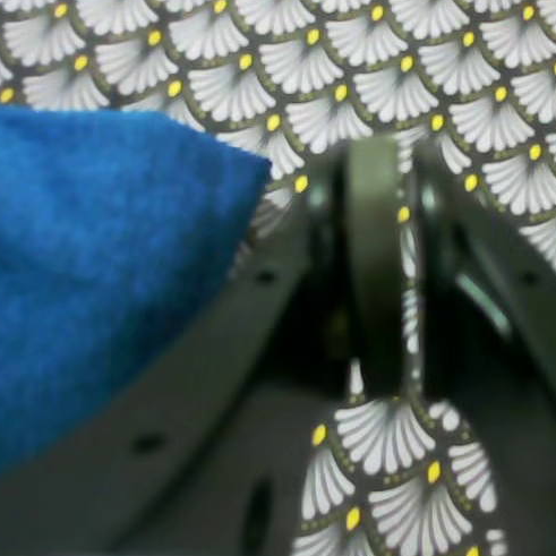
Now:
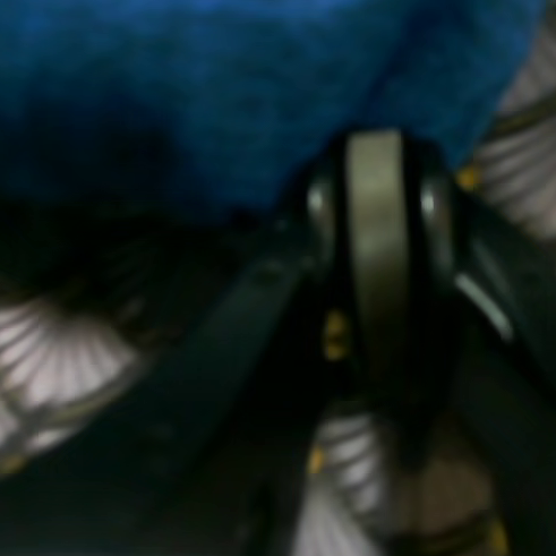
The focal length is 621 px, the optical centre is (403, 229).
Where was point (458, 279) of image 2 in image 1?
on the gripper
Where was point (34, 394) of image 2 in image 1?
out of view
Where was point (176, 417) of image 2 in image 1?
on the gripper
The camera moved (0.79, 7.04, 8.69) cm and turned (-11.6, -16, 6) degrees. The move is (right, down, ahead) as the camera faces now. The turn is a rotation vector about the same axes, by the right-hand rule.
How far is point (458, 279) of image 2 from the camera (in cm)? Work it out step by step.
In image 1: it moves with the camera, so can't triangulate
Estimated depth: about 8.7 cm
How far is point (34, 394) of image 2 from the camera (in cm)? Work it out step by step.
In image 1: out of view, so can't triangulate
Estimated depth: about 12.7 cm
